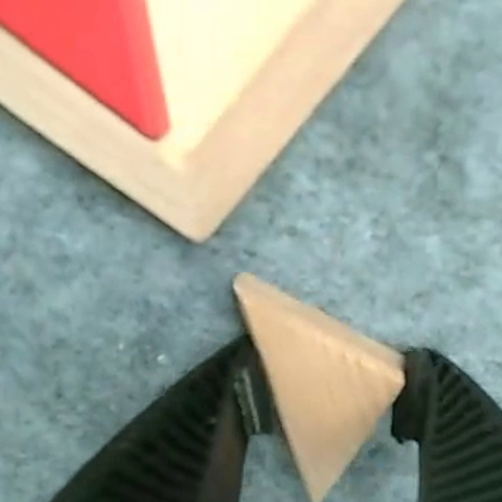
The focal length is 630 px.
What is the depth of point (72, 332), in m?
0.12
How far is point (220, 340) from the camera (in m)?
0.12
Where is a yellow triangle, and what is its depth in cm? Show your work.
Location: (337, 380)
Endpoints: (272, 391), (392, 350)
Apparent span = sqrt((392 - 272)**2 + (391 - 350)**2) = 127 px
Actual span ~ 2.3 cm
Depth = focal length * actual span / apparent span = 630 * 2.3 / 127 = 11.4 cm
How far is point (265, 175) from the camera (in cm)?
10.6
